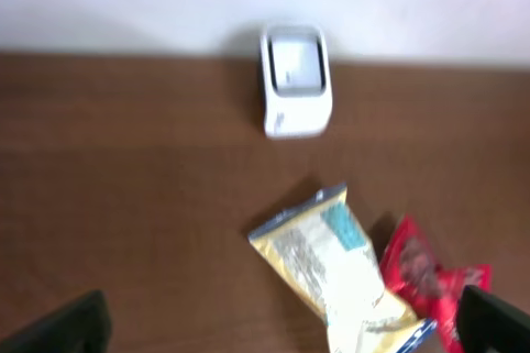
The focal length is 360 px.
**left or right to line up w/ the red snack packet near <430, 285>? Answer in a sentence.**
To line up with the red snack packet near <430, 285>, the gripper must shift right.

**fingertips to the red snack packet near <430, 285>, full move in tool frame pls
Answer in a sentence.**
In the end effector's own frame, reaching the red snack packet near <430, 285> takes a move of 16.7 cm to the right, 21.6 cm down and 24.5 cm forward.

